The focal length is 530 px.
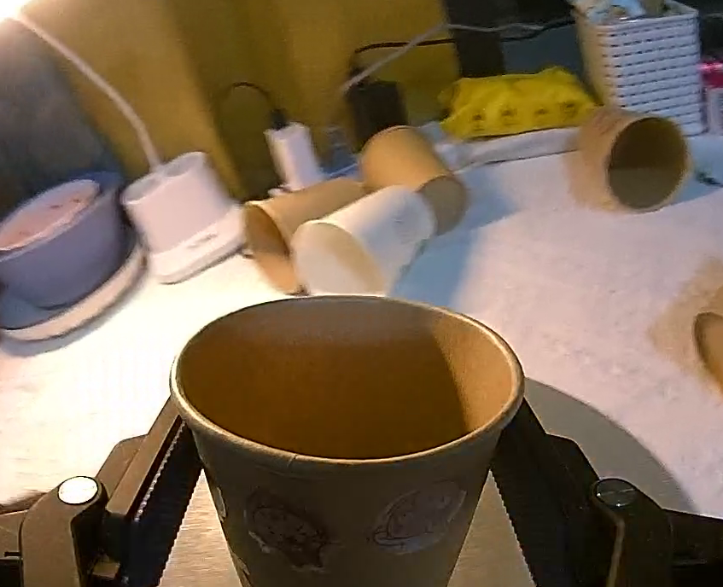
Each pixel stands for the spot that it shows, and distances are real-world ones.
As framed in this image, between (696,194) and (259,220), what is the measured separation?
1.108ft

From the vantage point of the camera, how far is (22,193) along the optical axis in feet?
1.71

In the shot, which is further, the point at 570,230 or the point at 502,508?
the point at 570,230

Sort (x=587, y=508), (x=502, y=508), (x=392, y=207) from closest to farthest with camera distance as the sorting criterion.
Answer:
(x=587, y=508), (x=502, y=508), (x=392, y=207)

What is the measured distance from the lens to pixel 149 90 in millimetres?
421

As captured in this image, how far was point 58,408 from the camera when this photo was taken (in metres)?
0.34

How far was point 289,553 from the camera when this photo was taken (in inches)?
3.48

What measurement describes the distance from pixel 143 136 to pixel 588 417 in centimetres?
42.1

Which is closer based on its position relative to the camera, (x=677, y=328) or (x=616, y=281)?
(x=677, y=328)

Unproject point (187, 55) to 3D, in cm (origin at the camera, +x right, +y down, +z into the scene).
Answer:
(-15.4, -20.9, 41.2)

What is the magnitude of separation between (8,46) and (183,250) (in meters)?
0.27

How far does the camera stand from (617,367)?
251mm

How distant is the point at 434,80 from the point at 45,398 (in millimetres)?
445

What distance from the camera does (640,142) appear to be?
13.45 inches

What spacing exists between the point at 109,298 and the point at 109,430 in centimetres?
15.2

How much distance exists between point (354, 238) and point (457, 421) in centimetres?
19.4

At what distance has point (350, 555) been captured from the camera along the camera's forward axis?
8.6cm

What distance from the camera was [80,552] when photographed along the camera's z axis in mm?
64

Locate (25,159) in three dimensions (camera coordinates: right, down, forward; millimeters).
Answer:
(-376, -144, 487)

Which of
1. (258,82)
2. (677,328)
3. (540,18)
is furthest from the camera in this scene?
(540,18)

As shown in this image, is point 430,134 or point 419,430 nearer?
point 419,430

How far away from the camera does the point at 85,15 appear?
0.36 metres

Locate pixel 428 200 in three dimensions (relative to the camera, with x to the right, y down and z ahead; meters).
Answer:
(0.048, -0.066, 0.371)
